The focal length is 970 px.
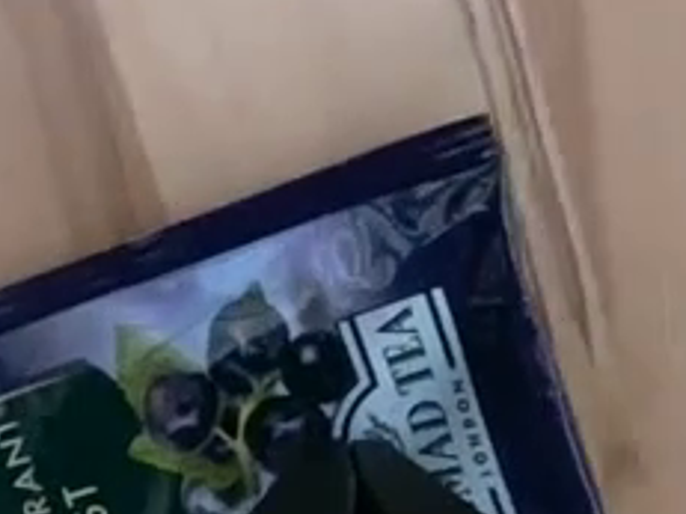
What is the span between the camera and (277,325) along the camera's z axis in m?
0.097

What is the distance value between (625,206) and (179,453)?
0.051 metres

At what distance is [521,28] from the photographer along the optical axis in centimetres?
9.4

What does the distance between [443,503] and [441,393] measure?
15mm

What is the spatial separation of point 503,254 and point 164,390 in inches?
1.46

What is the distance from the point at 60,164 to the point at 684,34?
6.2 cm

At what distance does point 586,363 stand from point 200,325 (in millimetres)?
39

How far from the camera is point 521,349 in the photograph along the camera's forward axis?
3.84 inches

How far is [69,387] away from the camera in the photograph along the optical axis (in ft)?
0.323

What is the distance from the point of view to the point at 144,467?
9.9 centimetres

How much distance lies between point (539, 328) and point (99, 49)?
0.170 feet

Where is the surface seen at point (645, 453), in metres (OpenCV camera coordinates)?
(0.031, 0.020, 0.100)

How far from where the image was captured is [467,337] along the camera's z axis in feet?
0.319

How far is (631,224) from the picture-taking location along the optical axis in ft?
0.316

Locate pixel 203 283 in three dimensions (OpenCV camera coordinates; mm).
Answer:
(-14, 3, 97)

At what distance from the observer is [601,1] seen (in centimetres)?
9.3

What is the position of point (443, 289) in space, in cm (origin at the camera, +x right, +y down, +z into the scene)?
(1.0, 0.3, 9.7)

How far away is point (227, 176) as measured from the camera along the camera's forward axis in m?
0.096
